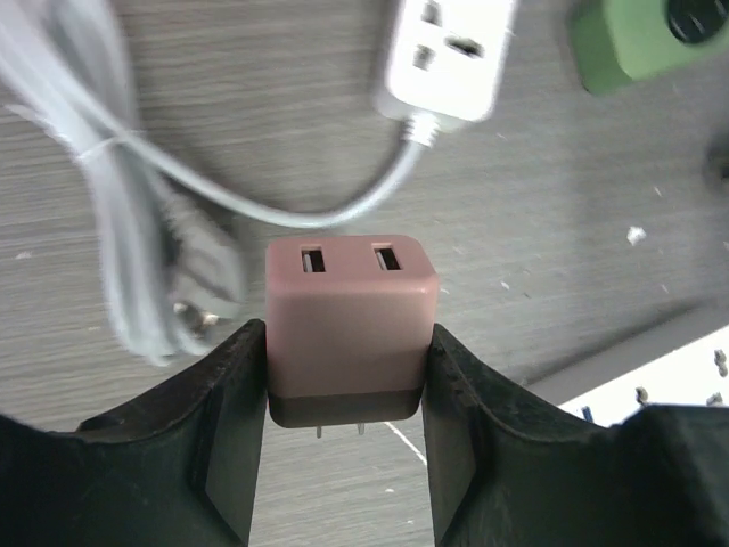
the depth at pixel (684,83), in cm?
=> 27.7 centimeters
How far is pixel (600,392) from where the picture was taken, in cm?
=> 25.1 centimeters
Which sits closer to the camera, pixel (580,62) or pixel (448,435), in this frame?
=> Pixel (448,435)
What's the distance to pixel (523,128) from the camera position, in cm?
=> 26.1 centimeters
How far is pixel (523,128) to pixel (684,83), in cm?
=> 10.0 centimeters
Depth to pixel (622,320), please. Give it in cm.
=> 28.4 centimeters
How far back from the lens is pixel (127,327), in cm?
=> 19.4 centimeters
